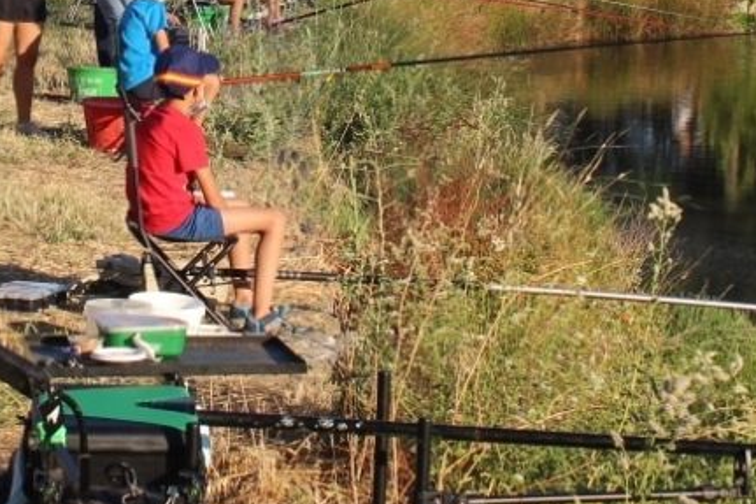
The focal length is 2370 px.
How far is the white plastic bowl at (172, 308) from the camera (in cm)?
550.0
